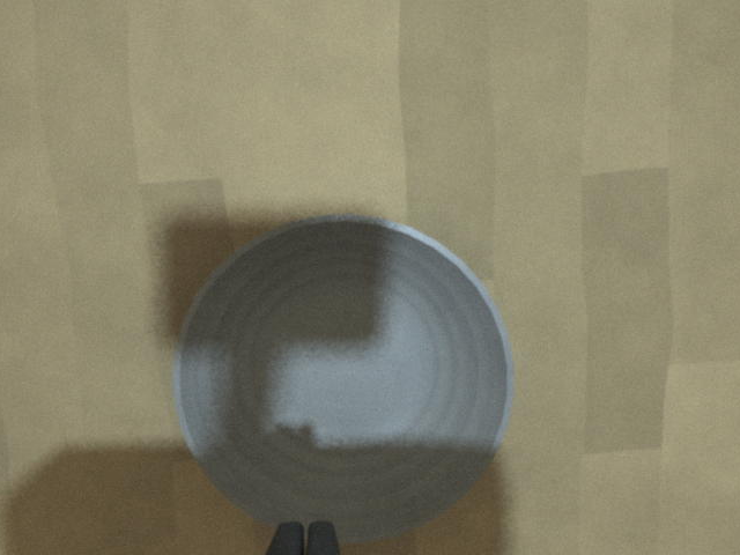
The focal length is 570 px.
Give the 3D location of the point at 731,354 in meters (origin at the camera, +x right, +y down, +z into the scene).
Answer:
(0.177, 0.038, 0.284)

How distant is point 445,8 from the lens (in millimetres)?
259

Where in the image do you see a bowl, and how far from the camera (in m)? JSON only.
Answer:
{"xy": [343, 377], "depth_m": 0.278}

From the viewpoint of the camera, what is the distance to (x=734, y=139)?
0.269 meters

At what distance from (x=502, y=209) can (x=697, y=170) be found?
9.3cm

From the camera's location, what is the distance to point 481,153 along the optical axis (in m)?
0.268

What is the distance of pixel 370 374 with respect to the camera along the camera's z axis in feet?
0.911

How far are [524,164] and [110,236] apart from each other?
20.0cm

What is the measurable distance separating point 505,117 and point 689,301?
12.6 centimetres

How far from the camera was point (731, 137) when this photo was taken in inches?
10.60

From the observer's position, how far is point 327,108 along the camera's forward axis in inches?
10.38

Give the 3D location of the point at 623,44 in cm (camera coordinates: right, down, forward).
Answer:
(11.5, -10.6, 26.2)

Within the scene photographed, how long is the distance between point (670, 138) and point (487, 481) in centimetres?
18.8

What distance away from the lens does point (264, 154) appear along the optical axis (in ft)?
0.873

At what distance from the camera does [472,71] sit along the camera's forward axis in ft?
0.862
